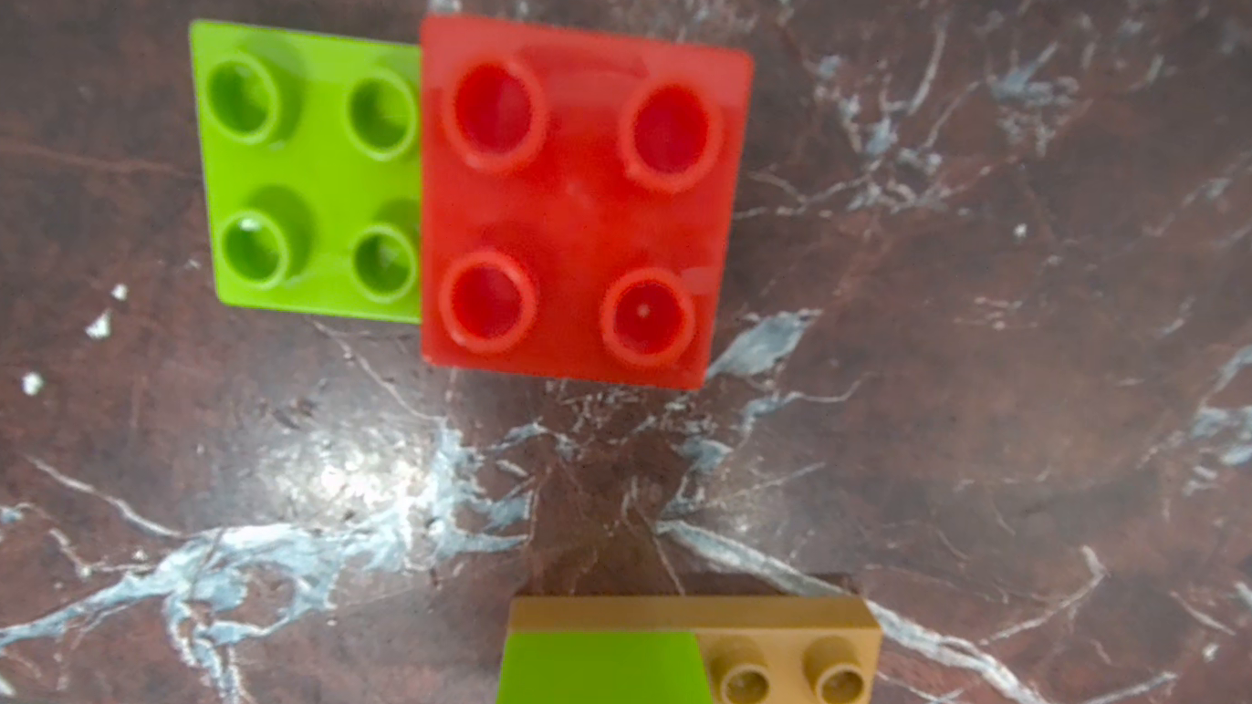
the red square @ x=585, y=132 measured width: 3.1 centimetres
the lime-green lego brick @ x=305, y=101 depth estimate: 7.5 centimetres
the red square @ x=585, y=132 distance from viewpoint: 6.0 centimetres
